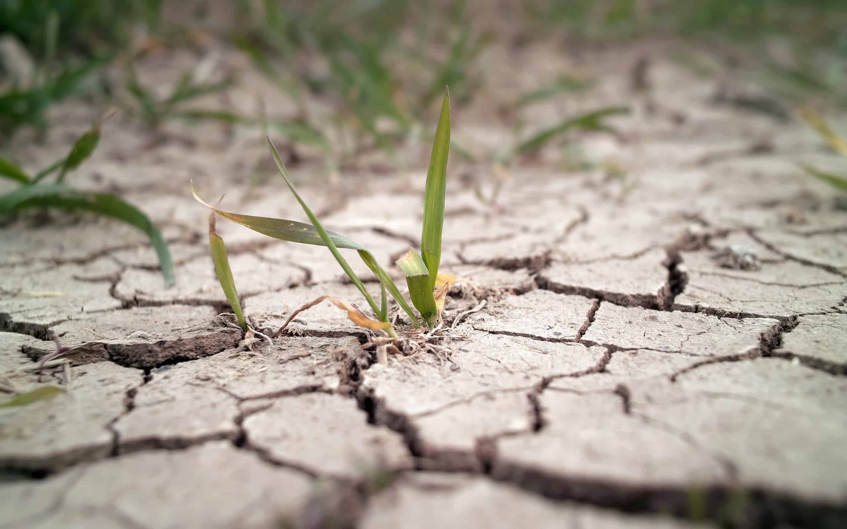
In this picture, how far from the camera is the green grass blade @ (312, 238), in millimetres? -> About 324 mm from the camera.
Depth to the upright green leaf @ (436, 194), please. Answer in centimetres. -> About 33.1 cm.
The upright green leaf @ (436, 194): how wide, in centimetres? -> Somewhere near 0.8 cm.
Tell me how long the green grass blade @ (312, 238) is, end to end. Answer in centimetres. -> I'd guess 10.4 cm.
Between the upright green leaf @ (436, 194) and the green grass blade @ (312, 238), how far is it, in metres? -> About 0.054 m apart.
